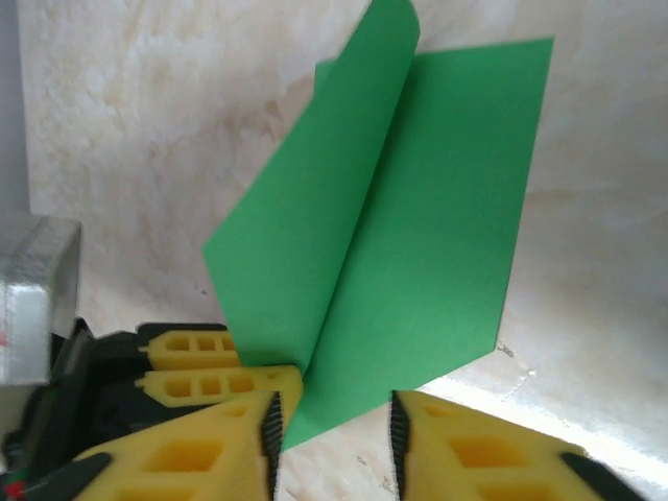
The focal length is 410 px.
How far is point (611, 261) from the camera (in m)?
0.111
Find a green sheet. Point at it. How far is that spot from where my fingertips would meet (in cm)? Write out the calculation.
Where the fingertips would meet: at (336, 410), depth ≈ 9.3 cm
Green sheet: at (360, 265), depth ≈ 16.7 cm
Ahead = object depth − fingertip depth = 16.7 − 9.3 = 7.4 cm
Right of the fingertips ≈ 1.0 cm
Down from the fingertips ≈ -3.1 cm
Distance = √(ahead² + right² + down²) = √(7.4² + 1.0² + (-3.1)²) = 8.1 cm
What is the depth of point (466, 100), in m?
0.134
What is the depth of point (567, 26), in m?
0.113
